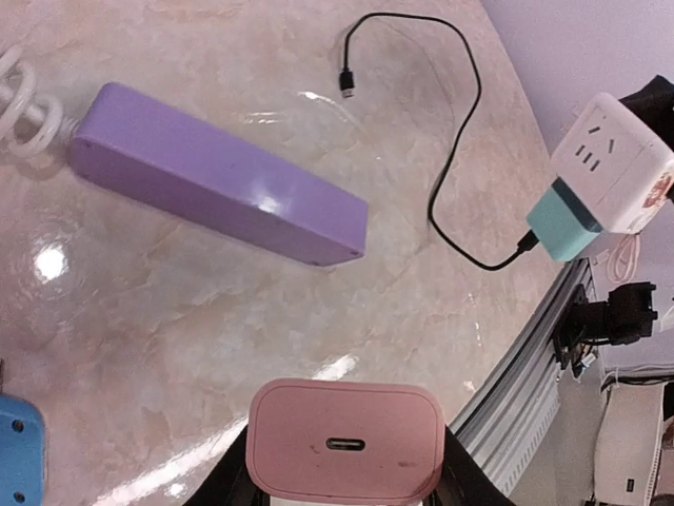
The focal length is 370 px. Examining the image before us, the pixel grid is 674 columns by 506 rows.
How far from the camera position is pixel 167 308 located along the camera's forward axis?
0.582 feet

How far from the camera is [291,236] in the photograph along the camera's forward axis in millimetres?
193

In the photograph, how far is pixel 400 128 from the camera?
32.3cm

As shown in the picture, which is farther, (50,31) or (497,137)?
(497,137)

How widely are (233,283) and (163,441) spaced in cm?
9.6

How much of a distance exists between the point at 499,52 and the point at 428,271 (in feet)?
1.67

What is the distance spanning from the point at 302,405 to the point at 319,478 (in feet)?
0.06

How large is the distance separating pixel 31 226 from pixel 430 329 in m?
0.29

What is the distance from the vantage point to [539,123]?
0.66 m

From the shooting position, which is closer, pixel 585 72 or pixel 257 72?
pixel 257 72

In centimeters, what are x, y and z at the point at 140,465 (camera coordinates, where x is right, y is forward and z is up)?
(-10.1, 15.1, -10.8)

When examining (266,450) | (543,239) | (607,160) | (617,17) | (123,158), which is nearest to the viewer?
(266,450)

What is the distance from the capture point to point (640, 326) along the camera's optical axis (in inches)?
16.27

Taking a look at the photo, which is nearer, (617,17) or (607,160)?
(607,160)

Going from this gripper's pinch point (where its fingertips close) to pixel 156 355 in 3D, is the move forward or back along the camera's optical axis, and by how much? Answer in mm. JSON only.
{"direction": "forward", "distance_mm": 75}

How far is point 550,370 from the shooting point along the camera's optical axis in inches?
18.22

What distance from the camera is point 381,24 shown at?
33.9 cm

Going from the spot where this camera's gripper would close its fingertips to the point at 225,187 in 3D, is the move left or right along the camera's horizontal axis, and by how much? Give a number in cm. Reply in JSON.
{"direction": "left", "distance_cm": 5.0}

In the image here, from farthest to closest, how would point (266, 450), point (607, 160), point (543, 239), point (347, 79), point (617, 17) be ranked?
point (617, 17) > point (347, 79) > point (543, 239) > point (607, 160) > point (266, 450)

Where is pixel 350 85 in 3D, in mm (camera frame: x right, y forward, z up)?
(10, 281, 136)

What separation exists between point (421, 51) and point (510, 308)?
31.5cm

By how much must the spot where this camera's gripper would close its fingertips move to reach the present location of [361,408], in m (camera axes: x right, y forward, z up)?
(0.004, -0.016, 0.016)

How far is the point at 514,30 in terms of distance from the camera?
62.5 centimetres

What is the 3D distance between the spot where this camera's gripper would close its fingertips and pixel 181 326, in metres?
0.12

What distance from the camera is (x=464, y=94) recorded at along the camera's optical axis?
422 mm

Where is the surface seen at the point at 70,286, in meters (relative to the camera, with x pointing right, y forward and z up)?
(-0.129, 0.147, -0.016)

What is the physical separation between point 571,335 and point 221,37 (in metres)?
0.59
